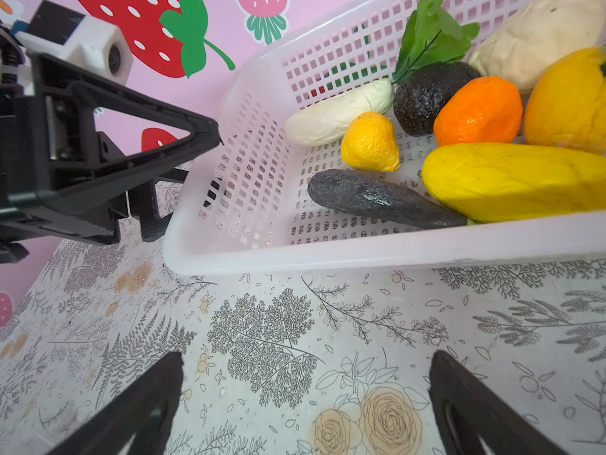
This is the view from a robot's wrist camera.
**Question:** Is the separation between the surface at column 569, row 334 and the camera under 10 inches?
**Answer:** Yes

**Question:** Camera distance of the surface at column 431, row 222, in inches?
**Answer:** ~7.5 inches

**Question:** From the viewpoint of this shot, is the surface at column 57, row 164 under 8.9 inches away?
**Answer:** Yes

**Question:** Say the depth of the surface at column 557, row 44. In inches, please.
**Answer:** ~6.9 inches

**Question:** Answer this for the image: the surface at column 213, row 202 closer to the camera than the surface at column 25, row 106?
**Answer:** No

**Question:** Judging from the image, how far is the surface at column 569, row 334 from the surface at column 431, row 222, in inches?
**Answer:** ~3.8 inches

